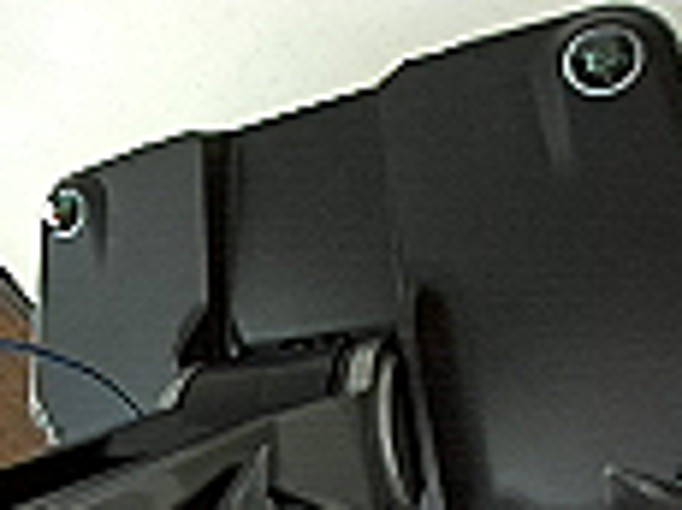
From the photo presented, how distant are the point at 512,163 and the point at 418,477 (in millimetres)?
242

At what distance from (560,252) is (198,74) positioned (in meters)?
0.69

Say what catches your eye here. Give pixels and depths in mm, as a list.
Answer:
- pale floor (157, 62): 910 mm

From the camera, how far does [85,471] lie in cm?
25.1

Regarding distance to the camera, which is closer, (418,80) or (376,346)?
(376,346)

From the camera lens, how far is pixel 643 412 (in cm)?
35.8

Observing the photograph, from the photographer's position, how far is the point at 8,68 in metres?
1.04

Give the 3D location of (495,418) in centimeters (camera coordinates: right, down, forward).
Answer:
(11.1, 11.8, 38.4)

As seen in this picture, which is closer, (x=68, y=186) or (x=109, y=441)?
(x=109, y=441)

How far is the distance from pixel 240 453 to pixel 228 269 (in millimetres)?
291

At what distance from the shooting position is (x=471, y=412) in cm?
38.9

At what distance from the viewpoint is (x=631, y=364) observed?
0.36 m

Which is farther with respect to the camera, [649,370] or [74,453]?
[649,370]

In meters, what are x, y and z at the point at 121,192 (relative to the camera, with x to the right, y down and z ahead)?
(-0.230, -0.066, 0.570)

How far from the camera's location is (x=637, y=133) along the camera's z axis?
38.3 cm

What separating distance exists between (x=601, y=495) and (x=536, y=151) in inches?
9.80

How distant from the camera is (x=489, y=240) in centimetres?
40.9

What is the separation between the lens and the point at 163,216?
0.54 metres
